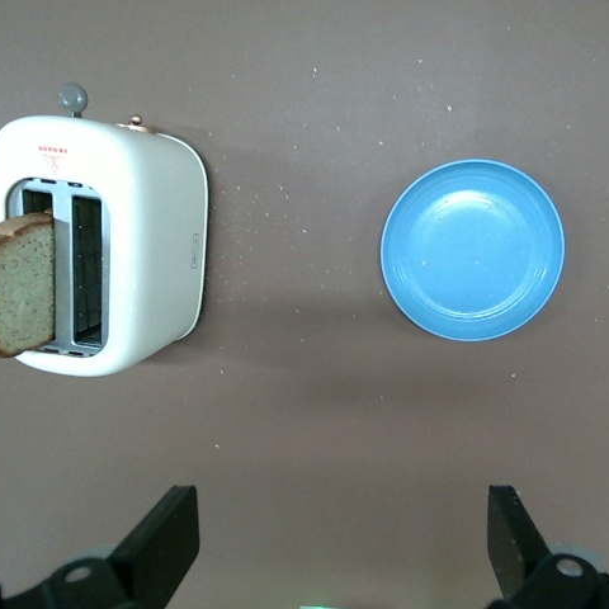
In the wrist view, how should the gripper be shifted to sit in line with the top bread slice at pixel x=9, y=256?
left by 26.5 centimeters and up by 8.4 centimeters

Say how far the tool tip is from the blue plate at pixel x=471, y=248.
about 42.4 centimeters

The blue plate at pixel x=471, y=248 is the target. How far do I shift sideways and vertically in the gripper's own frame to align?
right by 11.6 centimeters and up by 9.7 centimeters

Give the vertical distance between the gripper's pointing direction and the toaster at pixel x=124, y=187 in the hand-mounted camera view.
up by 14.2 centimeters

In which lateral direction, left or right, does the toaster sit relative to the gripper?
left

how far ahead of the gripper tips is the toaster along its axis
about 24.8 centimeters

